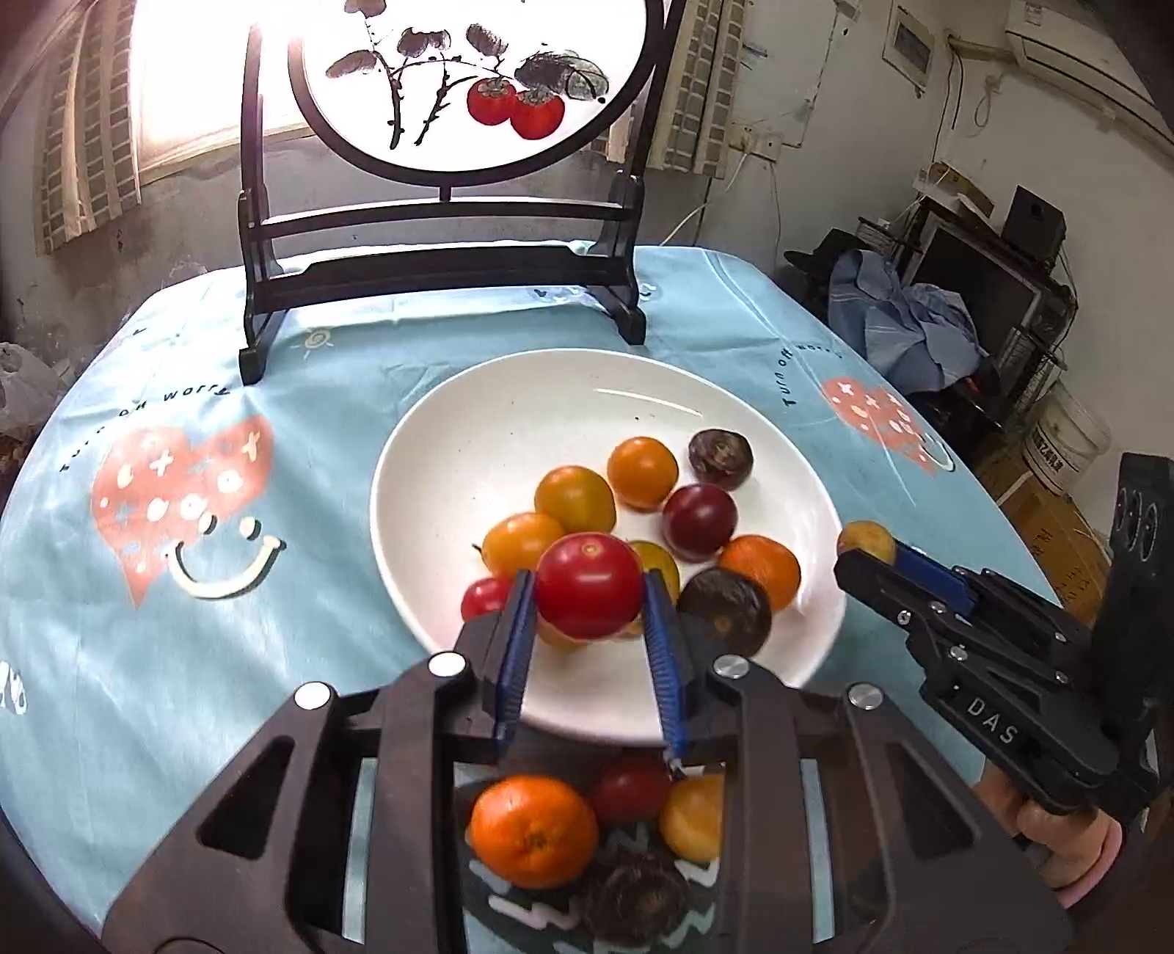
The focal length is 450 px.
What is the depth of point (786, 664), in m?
0.18
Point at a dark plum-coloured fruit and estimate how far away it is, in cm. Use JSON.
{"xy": [699, 518], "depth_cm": 21.6}
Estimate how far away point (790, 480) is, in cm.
27.3
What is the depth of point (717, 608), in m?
0.18
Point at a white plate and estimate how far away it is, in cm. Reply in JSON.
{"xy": [470, 441], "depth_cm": 26.1}
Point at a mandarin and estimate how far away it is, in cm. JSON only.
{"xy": [534, 831], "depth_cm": 11.0}
